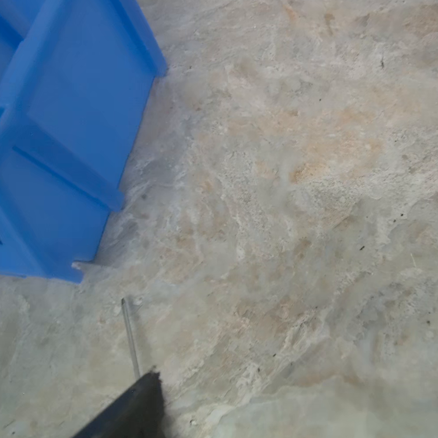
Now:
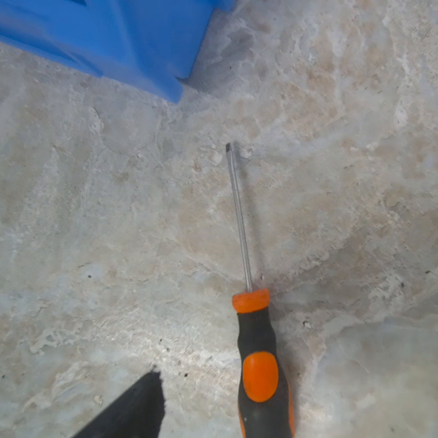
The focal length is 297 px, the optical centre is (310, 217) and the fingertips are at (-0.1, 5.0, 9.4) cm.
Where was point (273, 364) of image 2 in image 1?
out of view
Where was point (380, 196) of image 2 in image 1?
[234, 309]
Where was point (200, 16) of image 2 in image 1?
[98, 220]
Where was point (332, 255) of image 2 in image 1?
[206, 361]
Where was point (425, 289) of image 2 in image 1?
[275, 368]
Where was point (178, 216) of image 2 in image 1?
[88, 361]
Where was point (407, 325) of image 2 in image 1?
[267, 400]
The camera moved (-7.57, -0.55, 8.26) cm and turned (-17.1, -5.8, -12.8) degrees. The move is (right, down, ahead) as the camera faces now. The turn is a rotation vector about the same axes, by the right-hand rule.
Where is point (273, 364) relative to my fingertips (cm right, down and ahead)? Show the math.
In image 1: out of view, so can't triangulate
Estimated depth ≈ 13.7 cm
Right of the camera ≈ -1.7 cm
Down from the camera ≈ 6.3 cm
Offset = (right, down, depth) - fingertips = (-1.7, 6.3, 13.7) - (-0.1, 5.0, 9.4) = (-1.6, 1.3, 4.3) cm
Would the fingertips close on that exact spot? no
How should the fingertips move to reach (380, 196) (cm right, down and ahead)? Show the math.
In image 1: (234, 309)
Lens distortion: small
With the camera's turn undone = (234, 309) rotated by (17.1, 5.8, 12.8) degrees = (260, 203)
Parallax in x = 260 - 380 = -120 px
Pixels from centre = 260 - 310 = -50 px
Depth = (focal length * move right - pixels from centre * move ahead) / parallax = (297 * (-7.57) - (-50) * 8.26) / (-120) = (-2248.29 - (-413)) / (-120) = -1835.29 / (-120) = 15.3 cm
Right of the camera = (x - centre x) * depth / focal length = (380 - 310) * 15.3 / 297 = 3.6 cm
Down from the camera = (y - centre y) * depth / focal length = (196 - 217) * 15.3 / 297 = -1.1 cm
Offset = (right, down, depth) - fingertips = (3.6, -1.1, 15.3) - (-0.1, 5.0, 9.4) = (3.7, -6.1, 5.9) cm
Would the fingertips close on that exact spot? no
